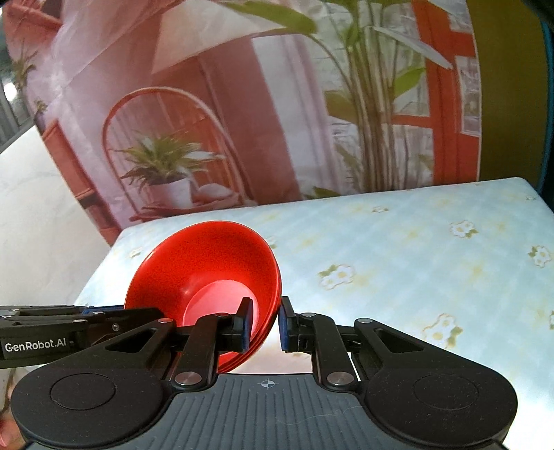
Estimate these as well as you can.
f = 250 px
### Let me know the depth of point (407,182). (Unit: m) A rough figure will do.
I'd say 0.44 metres.

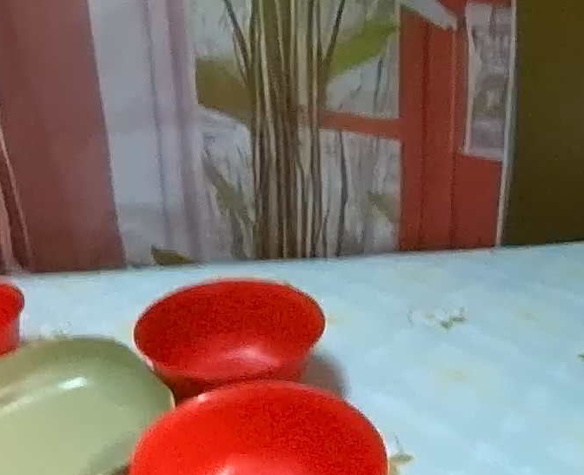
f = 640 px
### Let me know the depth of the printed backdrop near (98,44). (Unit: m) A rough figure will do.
I'd say 0.59 metres.

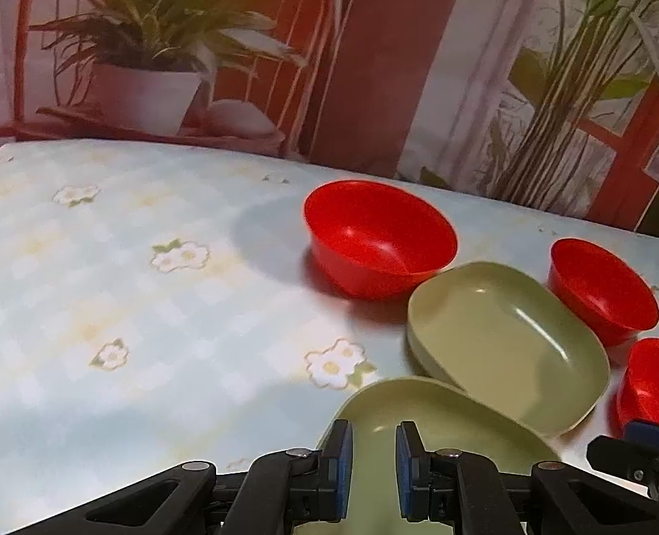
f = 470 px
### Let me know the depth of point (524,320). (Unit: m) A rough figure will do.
I'd say 0.36 metres.

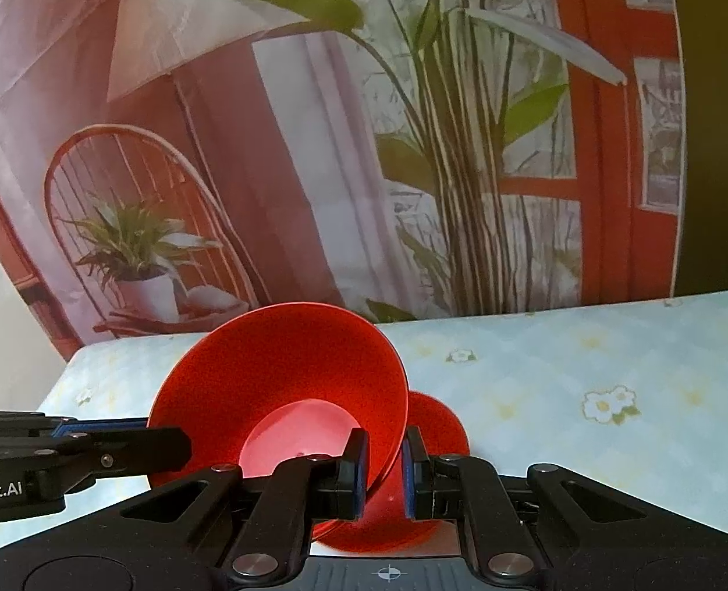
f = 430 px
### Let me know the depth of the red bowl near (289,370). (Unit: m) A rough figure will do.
I'd say 0.20 metres.

